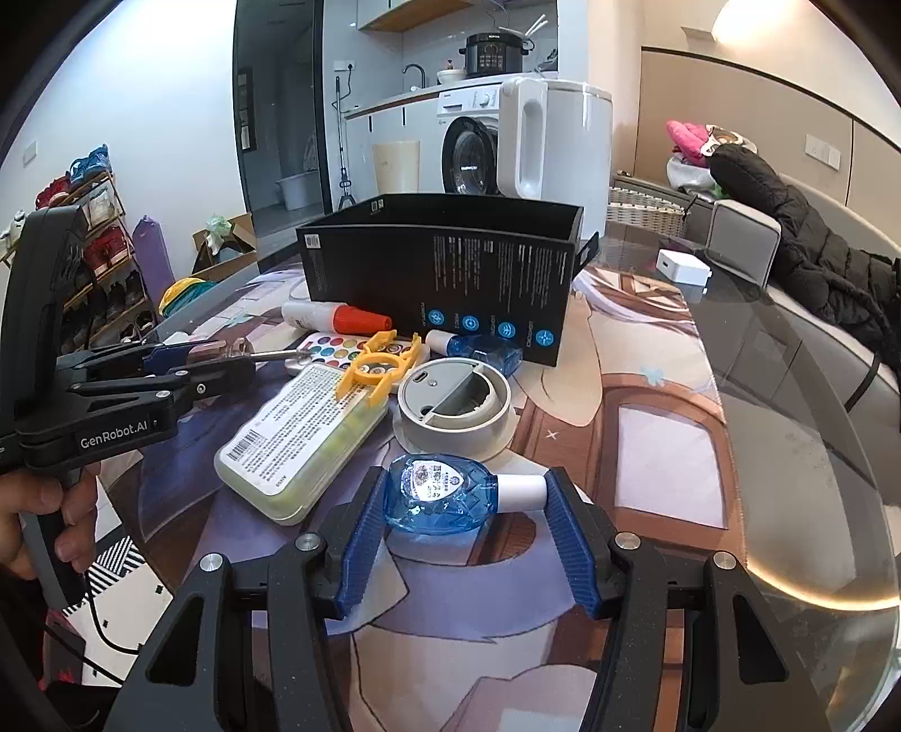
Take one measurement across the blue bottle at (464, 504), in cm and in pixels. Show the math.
Physical size ≈ 2.6 cm
Opposite edges: (462, 532), (468, 458)
Size in the image = sqrt((468 - 462)^2 + (532 - 458)^2) = 74 px
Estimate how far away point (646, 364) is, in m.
0.20
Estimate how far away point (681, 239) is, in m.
0.49
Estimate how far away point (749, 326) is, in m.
0.26
